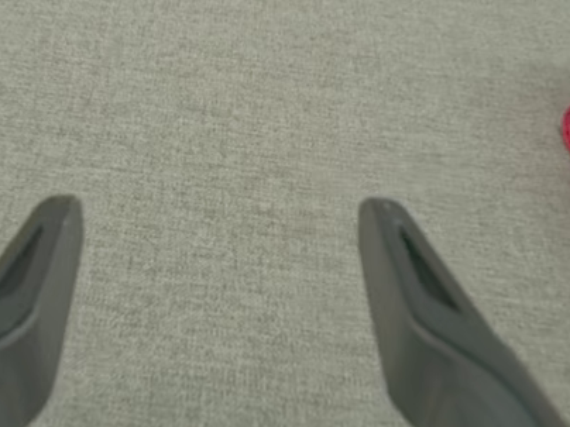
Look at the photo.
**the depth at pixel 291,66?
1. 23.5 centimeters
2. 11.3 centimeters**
1

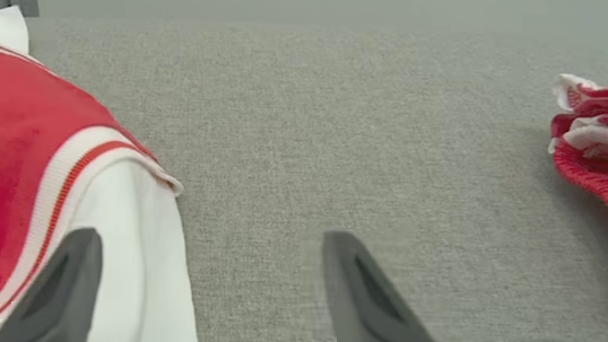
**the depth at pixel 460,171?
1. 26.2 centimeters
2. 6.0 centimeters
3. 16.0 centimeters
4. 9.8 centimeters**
1

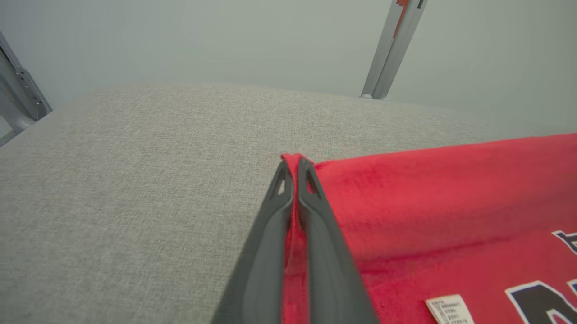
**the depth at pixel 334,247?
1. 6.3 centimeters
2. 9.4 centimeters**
1

